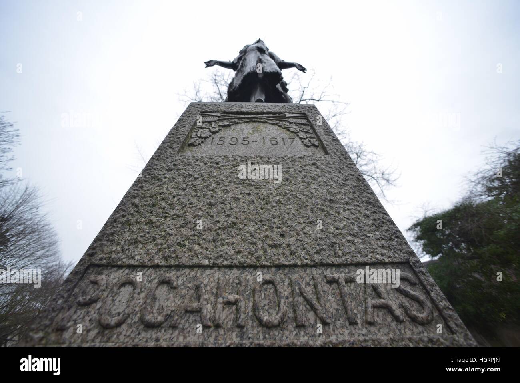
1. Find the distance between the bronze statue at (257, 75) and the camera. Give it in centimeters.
224.7 cm
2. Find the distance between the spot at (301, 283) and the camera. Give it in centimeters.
94.8 cm
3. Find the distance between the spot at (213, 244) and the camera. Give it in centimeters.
103.3 cm
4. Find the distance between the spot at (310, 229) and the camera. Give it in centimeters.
109.0 cm
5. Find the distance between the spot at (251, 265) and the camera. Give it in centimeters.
98.9 cm
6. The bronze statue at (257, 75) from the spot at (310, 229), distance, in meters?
1.691 m
